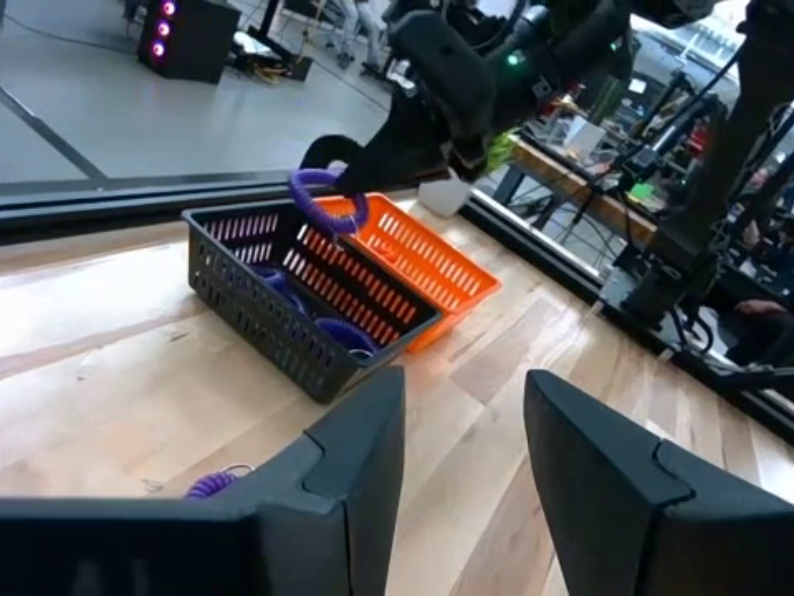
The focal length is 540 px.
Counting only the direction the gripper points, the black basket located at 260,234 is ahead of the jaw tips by 0.30 meters.
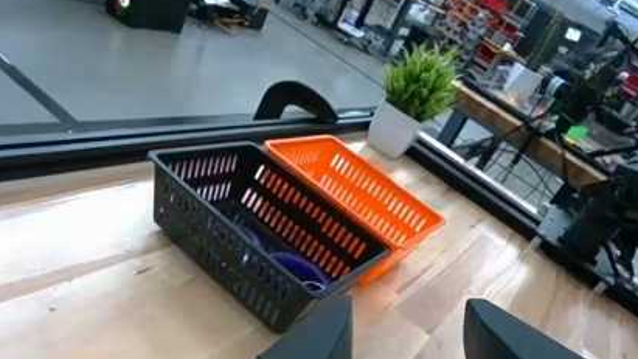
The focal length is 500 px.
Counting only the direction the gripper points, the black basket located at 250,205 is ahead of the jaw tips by 0.32 meters.
